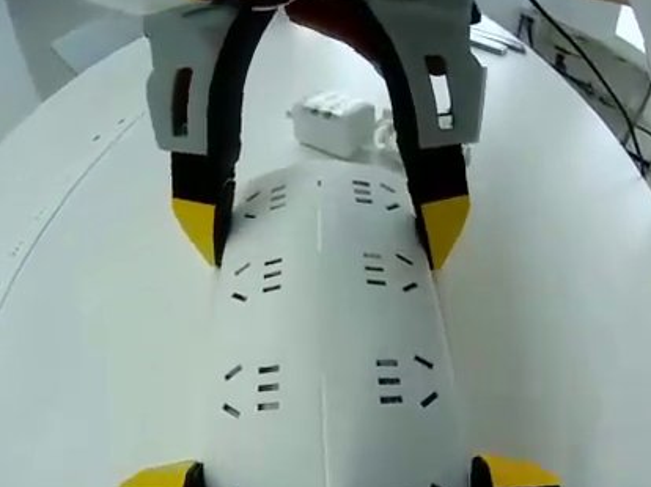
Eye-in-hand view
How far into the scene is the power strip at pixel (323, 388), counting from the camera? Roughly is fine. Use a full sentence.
The camera sees the power strip at pixel (323, 388) at a depth of 0.10m.
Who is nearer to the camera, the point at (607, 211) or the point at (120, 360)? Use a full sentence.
Between the point at (607, 211) and the point at (120, 360), the one that comes first in depth is the point at (120, 360).
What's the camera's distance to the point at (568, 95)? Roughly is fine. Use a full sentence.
The point at (568, 95) is at a depth of 0.38m.
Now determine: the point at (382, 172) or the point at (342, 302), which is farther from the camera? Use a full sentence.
Of the point at (382, 172) and the point at (342, 302), the one with the larger depth is the point at (382, 172).
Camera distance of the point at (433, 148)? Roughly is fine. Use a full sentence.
The picture puts the point at (433, 148) at a depth of 0.11m.
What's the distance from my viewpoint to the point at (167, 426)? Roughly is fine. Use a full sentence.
In this image, the depth of the point at (167, 426) is roughly 0.12m.
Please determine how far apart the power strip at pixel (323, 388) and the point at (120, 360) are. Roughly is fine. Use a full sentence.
The distance of the power strip at pixel (323, 388) from the point at (120, 360) is about 0.11m.
